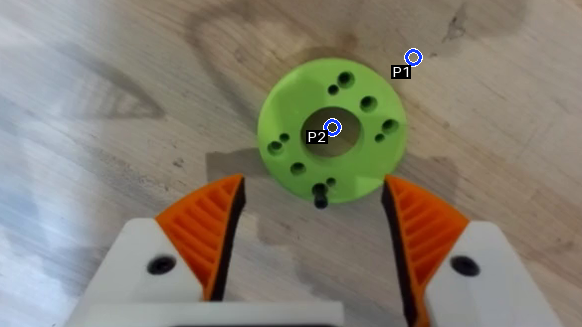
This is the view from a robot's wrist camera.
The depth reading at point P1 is 22 centimeters.
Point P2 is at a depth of 23 centimeters.
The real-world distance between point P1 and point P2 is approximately 6 centimeters.
